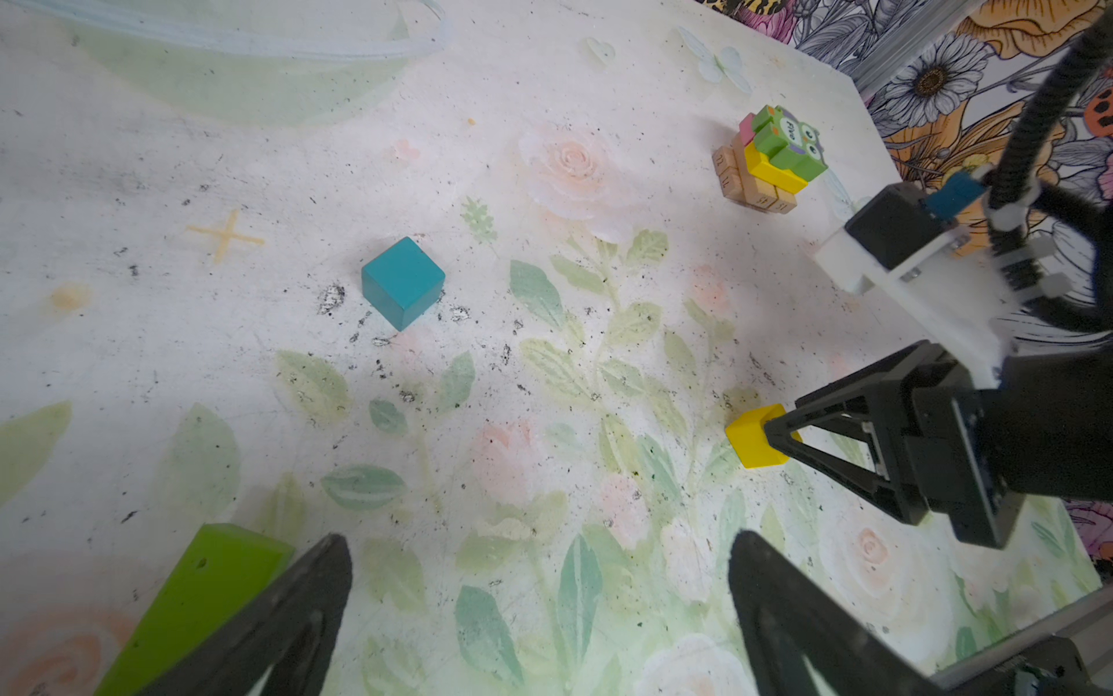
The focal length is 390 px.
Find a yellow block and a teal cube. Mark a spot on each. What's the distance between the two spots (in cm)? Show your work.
Yellow block: at (759, 165), depth ≈ 35.9 cm
Teal cube: at (403, 279), depth ≈ 20.2 cm
Offset across the image ≈ 29.6 cm
Depth offset = 35.9 - 20.2 = 15.7 cm
Straight-line distance = √(offset across the image² + depth offset²) = √(29.6² + 15.7²) = 33.5 cm
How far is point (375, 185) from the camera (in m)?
0.249
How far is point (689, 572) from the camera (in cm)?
23.7
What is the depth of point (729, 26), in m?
0.543
